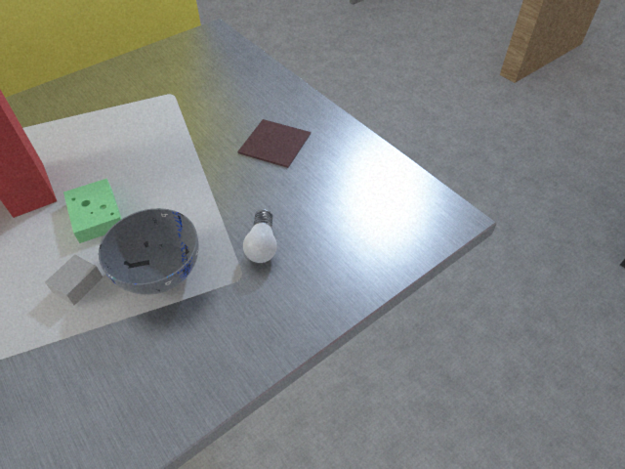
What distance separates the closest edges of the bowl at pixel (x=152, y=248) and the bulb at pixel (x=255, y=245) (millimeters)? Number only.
57
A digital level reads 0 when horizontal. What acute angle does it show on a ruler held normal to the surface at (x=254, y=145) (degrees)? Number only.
90
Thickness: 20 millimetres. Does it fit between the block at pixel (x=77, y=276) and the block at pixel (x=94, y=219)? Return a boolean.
true
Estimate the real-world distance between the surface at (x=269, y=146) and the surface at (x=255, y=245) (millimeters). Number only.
238
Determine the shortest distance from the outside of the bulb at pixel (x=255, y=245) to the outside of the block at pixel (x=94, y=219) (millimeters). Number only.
183
